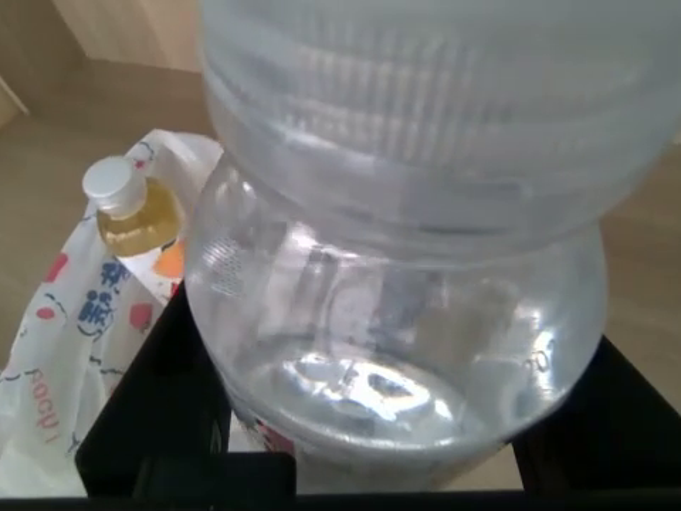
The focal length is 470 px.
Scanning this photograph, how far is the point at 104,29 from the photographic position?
650 mm

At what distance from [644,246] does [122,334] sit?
49.2 cm

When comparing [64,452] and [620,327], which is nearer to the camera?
[64,452]

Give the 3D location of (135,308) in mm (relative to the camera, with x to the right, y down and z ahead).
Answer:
(-179, 46, 392)

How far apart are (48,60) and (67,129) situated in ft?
0.340

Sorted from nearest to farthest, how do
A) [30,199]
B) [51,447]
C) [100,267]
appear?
[51,447] < [100,267] < [30,199]

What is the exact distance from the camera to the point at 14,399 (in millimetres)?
304

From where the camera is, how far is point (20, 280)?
0.534m

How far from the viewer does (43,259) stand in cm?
54.9

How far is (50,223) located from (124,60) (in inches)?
11.15

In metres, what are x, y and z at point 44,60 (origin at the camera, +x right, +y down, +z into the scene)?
(-0.438, -0.289, 0.651)

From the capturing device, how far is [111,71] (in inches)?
28.34

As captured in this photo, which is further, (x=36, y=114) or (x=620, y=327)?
(x=36, y=114)

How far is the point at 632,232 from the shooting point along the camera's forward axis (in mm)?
471

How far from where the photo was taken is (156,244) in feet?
1.151

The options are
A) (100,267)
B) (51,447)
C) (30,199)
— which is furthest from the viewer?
(30,199)

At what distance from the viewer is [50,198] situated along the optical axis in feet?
2.026

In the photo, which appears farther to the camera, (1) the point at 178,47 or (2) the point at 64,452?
(1) the point at 178,47

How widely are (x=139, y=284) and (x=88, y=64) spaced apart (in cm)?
51.6

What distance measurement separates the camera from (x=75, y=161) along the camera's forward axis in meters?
0.660

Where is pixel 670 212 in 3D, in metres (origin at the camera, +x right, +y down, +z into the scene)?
(0.329, -0.043, 0.477)

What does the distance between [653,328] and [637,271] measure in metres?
0.057

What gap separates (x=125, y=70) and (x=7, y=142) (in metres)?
0.207
